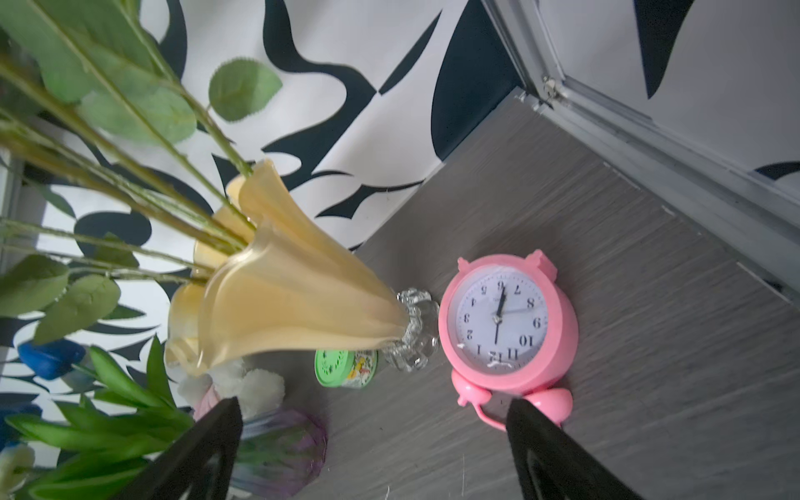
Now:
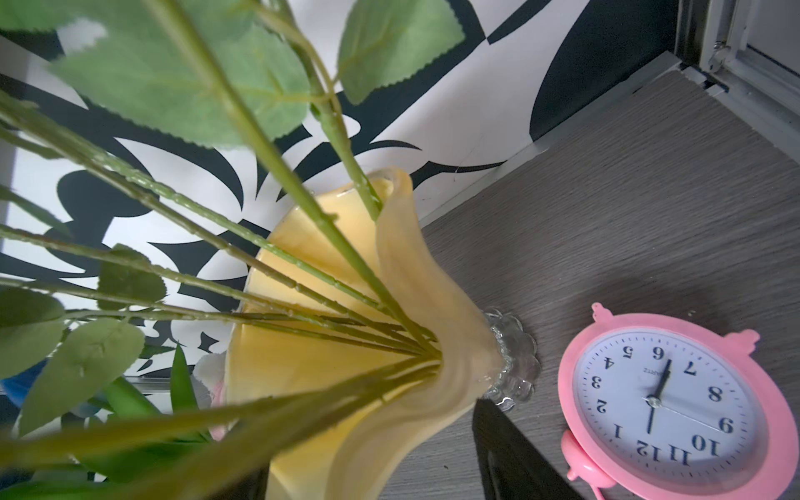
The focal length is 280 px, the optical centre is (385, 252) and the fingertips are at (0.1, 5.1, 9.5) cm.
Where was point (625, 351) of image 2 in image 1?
[482, 290]
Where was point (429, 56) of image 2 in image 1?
[269, 97]
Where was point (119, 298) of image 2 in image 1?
[105, 262]
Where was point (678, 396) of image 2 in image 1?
[511, 311]
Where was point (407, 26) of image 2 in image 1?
[257, 83]
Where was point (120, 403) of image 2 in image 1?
[103, 371]
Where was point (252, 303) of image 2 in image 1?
[198, 270]
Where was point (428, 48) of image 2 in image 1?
[269, 93]
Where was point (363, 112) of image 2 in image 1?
[302, 152]
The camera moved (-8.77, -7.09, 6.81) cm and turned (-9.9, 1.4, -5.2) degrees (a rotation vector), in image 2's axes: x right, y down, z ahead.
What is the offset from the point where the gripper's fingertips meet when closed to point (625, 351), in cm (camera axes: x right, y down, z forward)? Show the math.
Match in image 1: (482, 290)
Lens distortion: small
With the camera's turn undone = (482, 290) rotated by (9.9, -1.4, 5.2) degrees = (472, 249)
Parallax in x = 472 - 625 = -153 px
Pixels from centre = 472 - 385 = 87 px
Depth = (focal length * move right - pixels from centre * move ahead) / parallax = (280 * (-8.77) - 87 * 6.81) / (-153) = (-2455.6 - 592.47) / (-153) = -3048.07 / (-153) = 19.9 cm
Right of the camera ~ 17.1 cm
Down from the camera ~ 6.6 cm
From the fingertips = (right, down, depth) - fingertips = (17.1, 6.6, 19.9) - (0.1, 5.1, 9.5) = (17.0, 1.5, 10.4) cm
Between the fingers? no
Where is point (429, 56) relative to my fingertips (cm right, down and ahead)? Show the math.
Match in image 1: (269, 97)
Lens distortion: small
With the camera's turn undone = (269, 97) rotated by (9.9, -1.4, 5.2) degrees = (264, 12)
Parallax in x = 264 - 429 = -165 px
Pixels from centre = 264 - 385 = -121 px
Depth = (focal length * move right - pixels from centre * move ahead) / parallax = (280 * (-8.77) - (-121) * 6.81) / (-165) = (-2455.6 - (-824.01)) / (-165) = -1631.59 / (-165) = 9.9 cm
Right of the camera ~ 1.6 cm
Down from the camera ~ -6.5 cm
From the fingertips = (right, down, depth) - fingertips = (1.6, -6.5, 9.9) - (0.1, 5.1, 9.5) = (1.5, -11.6, 0.4) cm
Between the fingers? no
